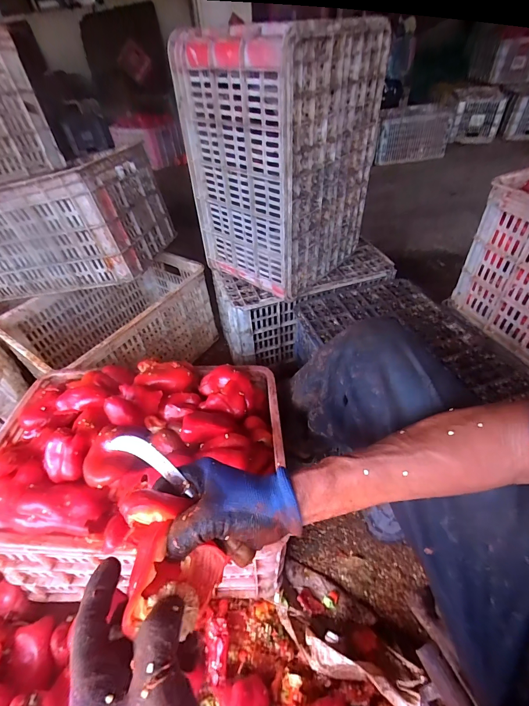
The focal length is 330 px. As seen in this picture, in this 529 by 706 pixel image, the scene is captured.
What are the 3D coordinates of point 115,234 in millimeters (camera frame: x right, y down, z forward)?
(-370, -295, 818)

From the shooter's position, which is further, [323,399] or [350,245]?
[350,245]

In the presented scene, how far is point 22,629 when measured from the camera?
0.584 metres

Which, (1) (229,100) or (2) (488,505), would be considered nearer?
(2) (488,505)

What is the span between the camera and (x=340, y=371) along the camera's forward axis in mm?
436

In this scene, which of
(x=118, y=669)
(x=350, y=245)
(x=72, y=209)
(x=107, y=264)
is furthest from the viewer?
(x=350, y=245)

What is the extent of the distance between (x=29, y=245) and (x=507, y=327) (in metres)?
1.166

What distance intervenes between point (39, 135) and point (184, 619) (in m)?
1.102

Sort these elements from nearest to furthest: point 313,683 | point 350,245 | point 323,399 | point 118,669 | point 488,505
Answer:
point 118,669 → point 488,505 → point 323,399 → point 313,683 → point 350,245

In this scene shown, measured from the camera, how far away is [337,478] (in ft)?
1.051

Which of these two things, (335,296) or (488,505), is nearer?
(488,505)

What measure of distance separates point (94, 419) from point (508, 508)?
622 mm

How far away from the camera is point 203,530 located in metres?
0.286

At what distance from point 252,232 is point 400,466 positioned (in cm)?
63.5

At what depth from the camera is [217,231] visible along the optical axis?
873 millimetres

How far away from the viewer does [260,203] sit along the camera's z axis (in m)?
0.718

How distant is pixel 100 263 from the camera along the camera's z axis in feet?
2.856

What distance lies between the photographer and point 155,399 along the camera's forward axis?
0.578 metres

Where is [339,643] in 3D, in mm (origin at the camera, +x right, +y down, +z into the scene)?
(125, 481, 544)

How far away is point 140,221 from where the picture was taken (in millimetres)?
933

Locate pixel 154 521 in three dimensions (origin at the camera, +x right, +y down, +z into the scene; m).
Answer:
(-0.097, 0.149, 0.291)

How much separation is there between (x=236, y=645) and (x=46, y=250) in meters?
0.995

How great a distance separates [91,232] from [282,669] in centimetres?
98.7
